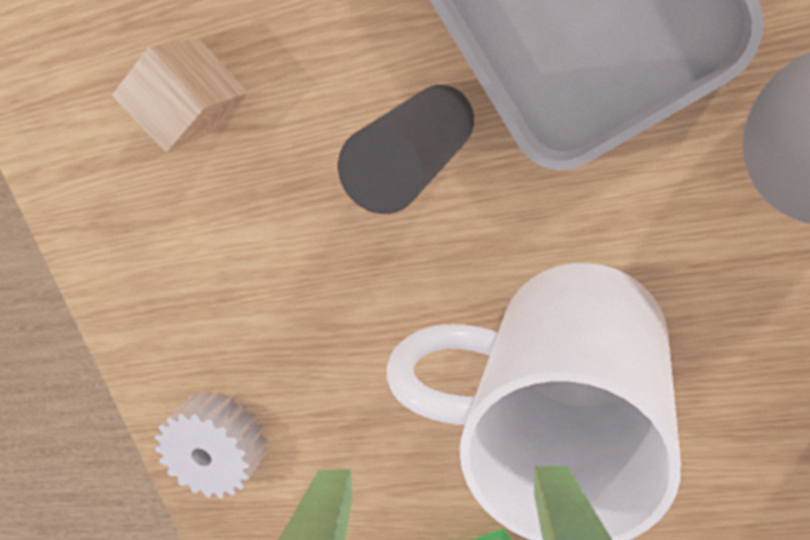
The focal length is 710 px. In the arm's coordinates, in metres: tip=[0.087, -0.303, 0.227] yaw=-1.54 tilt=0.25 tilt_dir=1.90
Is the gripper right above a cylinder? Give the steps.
Cylinder: at (405, 149)
Where the gripper would land: (537, 217)
Error right in the image ≈ -0.032 m
Error up in the image ≈ 0.045 m
Image right, in the arm's axes = (cos(yaw), sin(yaw)) = (cos(-1.54), sin(-1.54)) = (0.031, -1.000)
Image up, in the arm's axes = (-sin(yaw), cos(yaw)) = (1.000, 0.031)
Move = error right * image right + error up * image up = -0.032 * (0.031, -1.000) + 0.045 * (1.000, 0.031) = (0.044, 0.033) m
New position = tip + move = (0.087, -0.303) + (0.044, 0.033) = (0.131, -0.270) m
Length of the move = sqrt(0.044^2 + 0.033^2) = 0.055 m
Lined up (within 0.02 m)? 0.055 >= 0.02, so no
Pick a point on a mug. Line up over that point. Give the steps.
Mug: at (562, 419)
Where the gripper would land: (537, 217)
Error right in the image ≈ 0.017 m
Error up in the image ≈ -0.086 m
Image right, in the arm's axes = (cos(yaw), sin(yaw)) = (cos(-1.54), sin(-1.54)) = (0.031, -1.000)
Image up, in the arm's axes = (-sin(yaw), cos(yaw)) = (1.000, 0.031)
Move = error right * image right + error up * image up = 0.017 * (0.031, -1.000) + (-0.086) * (1.000, 0.031) = (-0.085, -0.020) m
New position = tip + move = (0.087, -0.303) + (-0.085, -0.020) = (0.002, -0.323) m
Length of the move = sqrt((-0.085)^2 + (-0.020)^2) = 0.087 m
Lined up before the move (within 0.02 m)? 0.087 >= 0.02, so no
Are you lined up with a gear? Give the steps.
Gear: at (212, 445)
Where the gripper would land: (537, 217)
Error right in the image ≈ -0.155 m
Error up in the image ≈ -0.122 m
Image right, in the arm's axes = (cos(yaw), sin(yaw)) = (cos(-1.54), sin(-1.54)) = (0.031, -1.000)
Image up, in the arm's axes = (-sin(yaw), cos(yaw)) = (1.000, 0.031)
Move = error right * image right + error up * image up = -0.155 * (0.031, -1.000) + (-0.122) * (1.000, 0.031) = (-0.127, 0.151) m
New position = tip + move = (0.087, -0.303) + (-0.127, 0.151) = (-0.040, -0.152) m
Length of the move = sqrt((-0.127)^2 + 0.151^2) = 0.197 m
Lined up (within 0.02 m)? 0.197 >= 0.02, so no
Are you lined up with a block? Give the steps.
Block: at (179, 92)
Where the gripper would land: (537, 217)
Error right in the image ≈ -0.130 m
Error up in the image ≈ 0.051 m
Image right, in the arm's axes = (cos(yaw), sin(yaw)) = (cos(-1.54), sin(-1.54)) = (0.031, -1.000)
Image up, in the arm's axes = (-sin(yaw), cos(yaw)) = (1.000, 0.031)
Move = error right * image right + error up * image up = -0.130 * (0.031, -1.000) + 0.051 * (1.000, 0.031) = (0.047, 0.132) m
New position = tip + move = (0.087, -0.303) + (0.047, 0.132) = (0.134, -0.171) m
Length of the move = sqrt(0.047^2 + 0.132^2) = 0.140 m
Lined up (within 0.02 m)? 0.140 >= 0.02, so no
